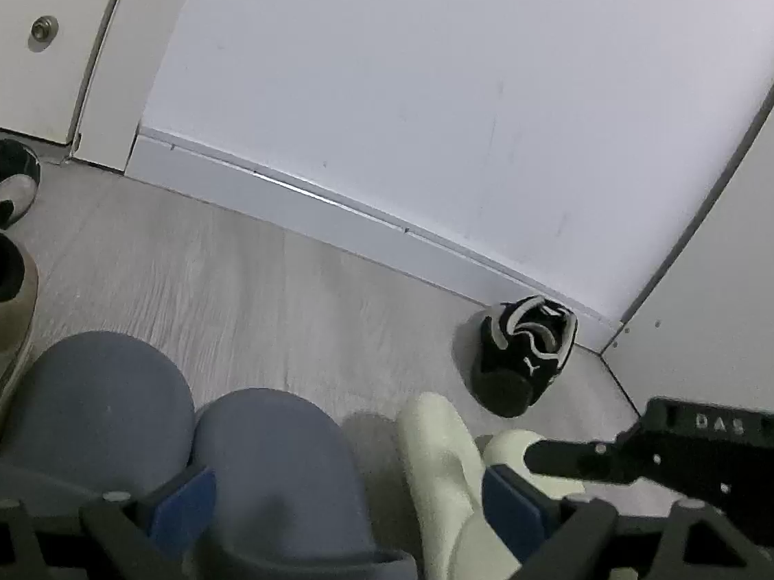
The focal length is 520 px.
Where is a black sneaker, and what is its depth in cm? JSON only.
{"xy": [527, 338], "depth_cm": 46.0}
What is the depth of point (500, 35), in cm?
47.1
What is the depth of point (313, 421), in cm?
32.4
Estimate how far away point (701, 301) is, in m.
0.618
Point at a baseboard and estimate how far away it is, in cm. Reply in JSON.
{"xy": [180, 165], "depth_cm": 51.0}
